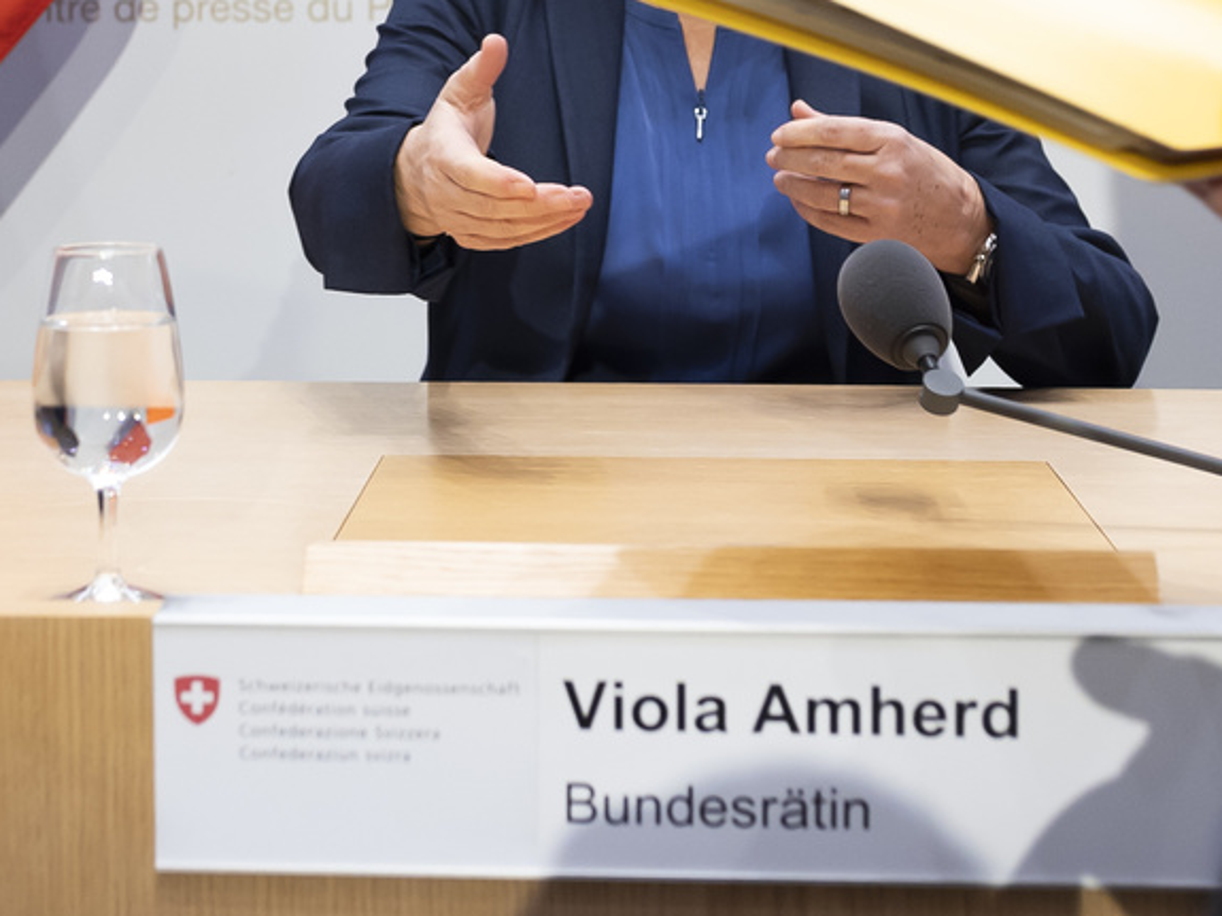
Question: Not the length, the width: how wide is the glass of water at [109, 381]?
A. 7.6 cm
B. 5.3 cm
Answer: B

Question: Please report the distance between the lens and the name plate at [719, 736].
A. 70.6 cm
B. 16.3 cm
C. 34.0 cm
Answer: A

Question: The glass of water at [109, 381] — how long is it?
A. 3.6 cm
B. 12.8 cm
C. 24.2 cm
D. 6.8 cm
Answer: B

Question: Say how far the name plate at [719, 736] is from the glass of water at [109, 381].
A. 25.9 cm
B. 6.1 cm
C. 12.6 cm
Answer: A

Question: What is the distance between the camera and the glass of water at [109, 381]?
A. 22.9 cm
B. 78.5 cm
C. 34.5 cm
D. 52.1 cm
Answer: B

